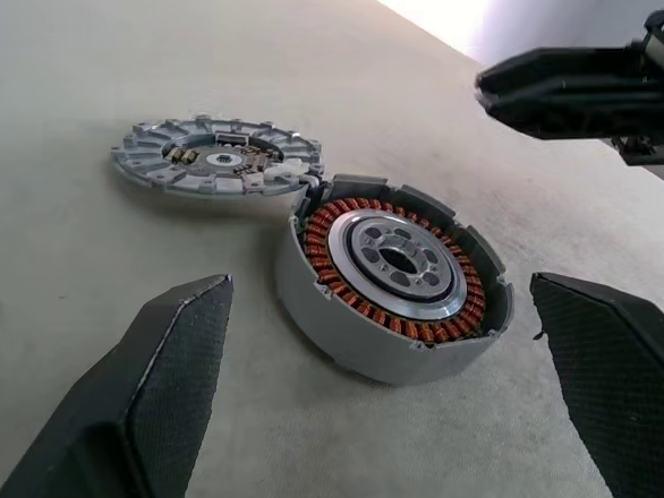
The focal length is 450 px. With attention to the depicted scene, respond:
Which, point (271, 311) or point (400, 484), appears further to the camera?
point (271, 311)

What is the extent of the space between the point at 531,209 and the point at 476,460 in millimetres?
198

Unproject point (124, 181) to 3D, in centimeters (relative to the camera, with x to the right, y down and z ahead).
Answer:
(-8.3, -2.7, 17.7)

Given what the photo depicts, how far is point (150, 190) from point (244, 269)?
0.171 ft

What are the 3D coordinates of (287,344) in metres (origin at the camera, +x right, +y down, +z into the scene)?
(-0.015, 0.032, 0.150)

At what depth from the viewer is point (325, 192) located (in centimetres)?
18.7

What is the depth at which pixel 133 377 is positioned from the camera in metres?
0.061

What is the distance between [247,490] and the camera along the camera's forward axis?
0.368ft

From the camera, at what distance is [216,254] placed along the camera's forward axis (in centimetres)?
16.9

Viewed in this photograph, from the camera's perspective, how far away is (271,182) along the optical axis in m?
0.172

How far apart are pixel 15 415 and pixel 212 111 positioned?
0.593 feet

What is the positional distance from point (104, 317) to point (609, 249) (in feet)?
0.970

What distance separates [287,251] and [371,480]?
0.075 meters

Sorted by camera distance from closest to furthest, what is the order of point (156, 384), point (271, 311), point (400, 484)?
point (156, 384) < point (400, 484) < point (271, 311)

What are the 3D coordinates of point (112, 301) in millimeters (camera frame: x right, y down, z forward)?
(-67, 16, 137)

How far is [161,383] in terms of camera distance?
0.215ft

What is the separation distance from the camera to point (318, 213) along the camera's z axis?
0.178 m

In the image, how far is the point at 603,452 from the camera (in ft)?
0.250

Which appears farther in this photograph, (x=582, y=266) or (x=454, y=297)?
(x=582, y=266)

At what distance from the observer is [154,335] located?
0.069m

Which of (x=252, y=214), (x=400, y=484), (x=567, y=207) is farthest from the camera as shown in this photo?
(x=567, y=207)

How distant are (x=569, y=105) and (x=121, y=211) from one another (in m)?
0.166

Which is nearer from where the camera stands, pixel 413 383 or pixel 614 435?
pixel 614 435
